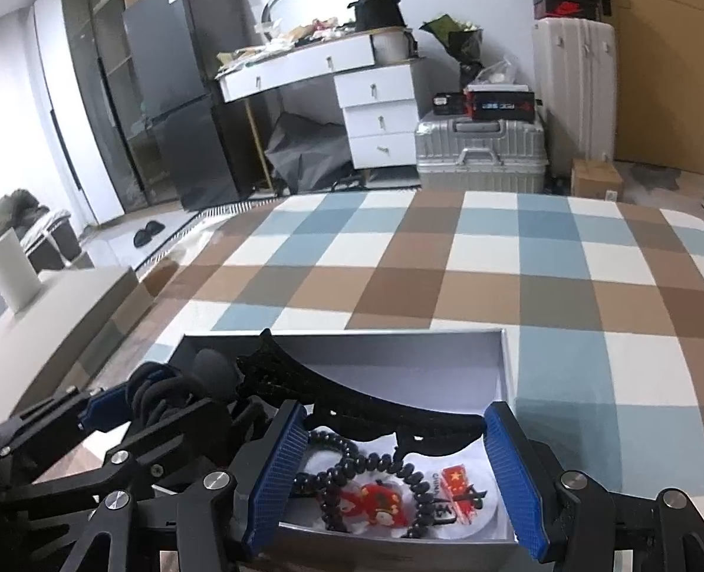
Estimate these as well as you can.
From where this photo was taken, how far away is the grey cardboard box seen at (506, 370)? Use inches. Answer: Its depth is about 5.5 in.
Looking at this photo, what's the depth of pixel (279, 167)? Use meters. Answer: It's roughly 1.740 m from the lens.
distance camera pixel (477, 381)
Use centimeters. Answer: Pixel (477, 381) sits about 17.2 cm away.
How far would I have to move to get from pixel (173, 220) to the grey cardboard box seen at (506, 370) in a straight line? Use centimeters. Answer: My estimate is 231.9 cm.
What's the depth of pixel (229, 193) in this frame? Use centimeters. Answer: That's 193.8 cm.
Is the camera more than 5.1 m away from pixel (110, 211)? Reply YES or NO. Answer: NO
